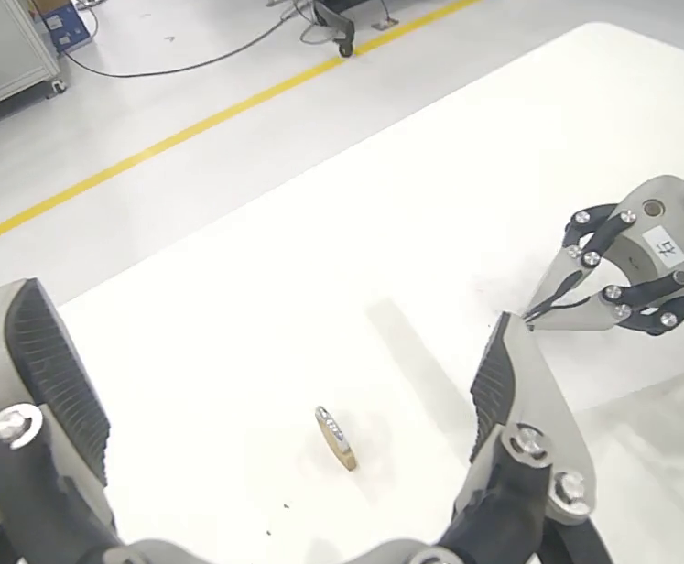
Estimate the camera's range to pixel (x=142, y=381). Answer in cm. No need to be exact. ~42 cm
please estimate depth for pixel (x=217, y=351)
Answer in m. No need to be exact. ~0.43 m
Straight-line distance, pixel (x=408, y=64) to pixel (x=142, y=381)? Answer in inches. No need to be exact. ~82 in
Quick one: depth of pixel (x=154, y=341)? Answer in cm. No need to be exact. ~44 cm
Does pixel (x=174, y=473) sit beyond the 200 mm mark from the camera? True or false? true
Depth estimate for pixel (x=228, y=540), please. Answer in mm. ~324 mm
